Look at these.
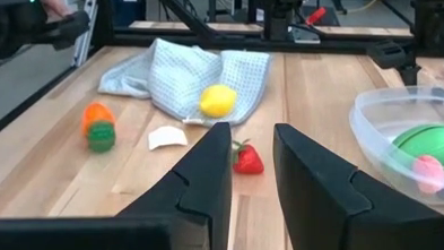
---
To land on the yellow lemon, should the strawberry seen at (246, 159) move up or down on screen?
up
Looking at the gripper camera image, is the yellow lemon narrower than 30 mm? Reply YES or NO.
NO.
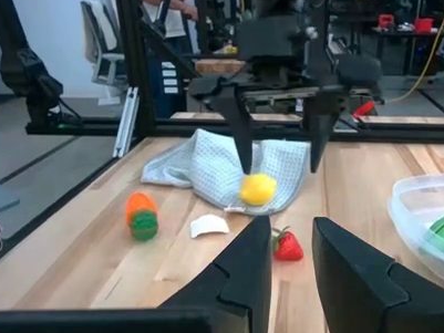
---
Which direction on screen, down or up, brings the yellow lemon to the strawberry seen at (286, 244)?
down
